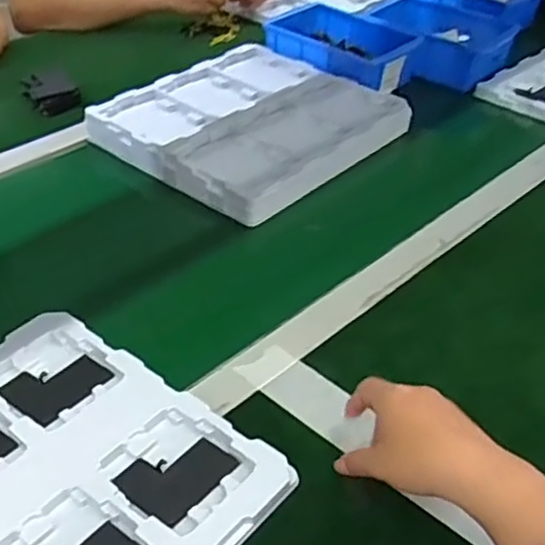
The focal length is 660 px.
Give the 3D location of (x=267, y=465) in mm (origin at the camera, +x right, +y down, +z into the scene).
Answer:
(-4, 144, 474)

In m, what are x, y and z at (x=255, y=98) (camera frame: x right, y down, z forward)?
(-0.026, -0.220, 0.941)

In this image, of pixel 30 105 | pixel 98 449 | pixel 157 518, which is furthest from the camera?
pixel 30 105

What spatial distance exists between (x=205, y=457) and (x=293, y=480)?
70 mm

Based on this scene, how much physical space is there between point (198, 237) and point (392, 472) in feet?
1.384

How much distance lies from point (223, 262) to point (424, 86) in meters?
0.477

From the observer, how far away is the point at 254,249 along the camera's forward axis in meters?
0.760

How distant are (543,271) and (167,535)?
0.463 metres

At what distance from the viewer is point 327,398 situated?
547mm

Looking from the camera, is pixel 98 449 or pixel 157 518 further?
pixel 98 449

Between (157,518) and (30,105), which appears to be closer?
(157,518)

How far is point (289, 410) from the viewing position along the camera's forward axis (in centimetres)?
53.7

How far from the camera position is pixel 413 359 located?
0.604 meters

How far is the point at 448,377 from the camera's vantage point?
23.26 inches

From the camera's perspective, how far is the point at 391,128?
2.936ft

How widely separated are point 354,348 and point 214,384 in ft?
0.491

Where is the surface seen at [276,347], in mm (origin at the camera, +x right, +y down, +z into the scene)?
(3, 70, 593)

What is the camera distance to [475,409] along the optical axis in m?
0.572

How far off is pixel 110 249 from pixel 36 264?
0.086 m

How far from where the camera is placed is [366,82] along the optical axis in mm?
988

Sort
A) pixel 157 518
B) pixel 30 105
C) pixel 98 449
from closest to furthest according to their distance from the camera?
pixel 157 518 < pixel 98 449 < pixel 30 105

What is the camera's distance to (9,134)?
0.878m
